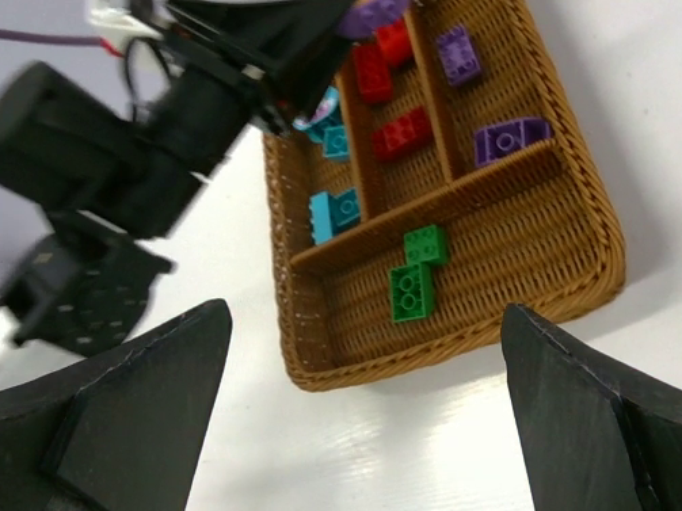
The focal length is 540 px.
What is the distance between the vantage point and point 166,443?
11.1 centimetres

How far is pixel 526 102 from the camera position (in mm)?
465

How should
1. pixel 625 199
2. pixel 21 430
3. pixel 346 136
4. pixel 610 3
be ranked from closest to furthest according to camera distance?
pixel 21 430 < pixel 625 199 < pixel 610 3 < pixel 346 136

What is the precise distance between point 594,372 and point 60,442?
85 mm

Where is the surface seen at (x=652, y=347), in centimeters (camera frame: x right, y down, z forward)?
(21.9, 6.5, 35.7)

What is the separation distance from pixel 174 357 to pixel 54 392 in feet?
0.10

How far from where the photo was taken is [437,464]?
426 mm

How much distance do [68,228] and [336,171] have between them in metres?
0.30

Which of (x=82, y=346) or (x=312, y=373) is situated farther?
(x=312, y=373)

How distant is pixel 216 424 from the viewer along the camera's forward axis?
23.09 inches

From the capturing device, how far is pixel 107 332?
344 millimetres

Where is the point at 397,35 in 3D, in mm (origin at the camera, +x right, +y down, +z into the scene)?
(59, -225, 539)

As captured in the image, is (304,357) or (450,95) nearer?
(304,357)

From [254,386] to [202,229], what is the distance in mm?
234

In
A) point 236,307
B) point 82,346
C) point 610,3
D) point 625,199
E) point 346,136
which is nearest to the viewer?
point 82,346

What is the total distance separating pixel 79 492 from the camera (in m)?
0.08

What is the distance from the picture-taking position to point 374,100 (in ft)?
1.85

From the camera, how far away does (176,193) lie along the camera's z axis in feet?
1.15

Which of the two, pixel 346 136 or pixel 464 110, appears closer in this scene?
pixel 464 110

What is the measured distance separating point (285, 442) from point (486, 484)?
0.677ft

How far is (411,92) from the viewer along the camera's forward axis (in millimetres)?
547

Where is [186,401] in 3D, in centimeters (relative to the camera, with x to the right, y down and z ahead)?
(-3.4, 3.3, 12.2)

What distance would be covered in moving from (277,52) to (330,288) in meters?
0.26
